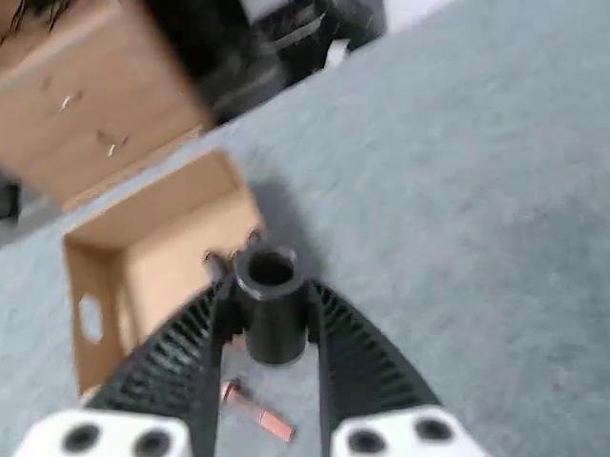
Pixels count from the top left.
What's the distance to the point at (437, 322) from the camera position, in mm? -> around 354 millimetres
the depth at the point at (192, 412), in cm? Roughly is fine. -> around 8 centimetres
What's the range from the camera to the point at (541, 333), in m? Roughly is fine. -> around 0.33 metres
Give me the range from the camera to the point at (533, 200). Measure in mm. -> around 376 millimetres
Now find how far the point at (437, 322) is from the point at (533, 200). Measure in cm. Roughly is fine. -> around 14 centimetres
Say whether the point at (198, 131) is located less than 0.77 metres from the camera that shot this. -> no
